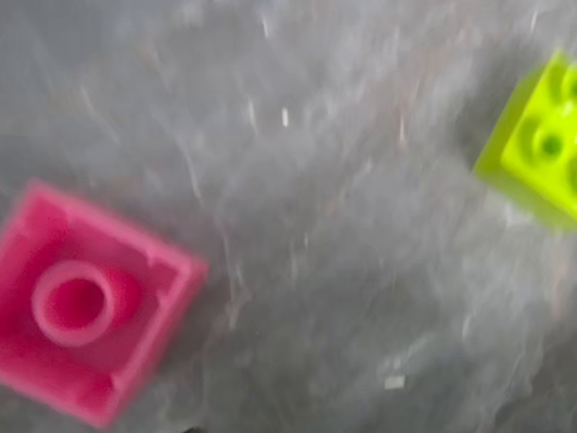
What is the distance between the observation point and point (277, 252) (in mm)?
116

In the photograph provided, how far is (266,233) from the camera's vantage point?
0.382ft

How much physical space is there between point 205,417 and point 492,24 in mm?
127

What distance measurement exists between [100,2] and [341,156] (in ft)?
0.22

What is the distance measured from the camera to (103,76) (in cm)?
12.0

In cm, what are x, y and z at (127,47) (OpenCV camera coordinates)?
(-3.8, -3.9, 12.0)

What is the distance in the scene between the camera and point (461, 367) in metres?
0.11

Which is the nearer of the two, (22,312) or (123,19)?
(22,312)

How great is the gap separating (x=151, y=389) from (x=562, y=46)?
144mm

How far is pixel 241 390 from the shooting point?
4.51 inches

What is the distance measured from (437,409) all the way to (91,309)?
86 mm

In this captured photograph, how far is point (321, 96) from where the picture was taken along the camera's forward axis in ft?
0.39

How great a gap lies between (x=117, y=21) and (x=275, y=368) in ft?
0.29

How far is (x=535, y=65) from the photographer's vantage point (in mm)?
117

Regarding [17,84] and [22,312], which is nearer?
[22,312]

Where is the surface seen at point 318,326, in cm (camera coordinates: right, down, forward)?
(0.9, 2.7, 11.5)

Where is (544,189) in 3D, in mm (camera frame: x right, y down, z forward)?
(63, -6, 96)

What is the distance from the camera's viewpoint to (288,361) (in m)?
0.12

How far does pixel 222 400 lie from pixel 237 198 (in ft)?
0.15

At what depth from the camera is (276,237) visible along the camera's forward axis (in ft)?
0.38
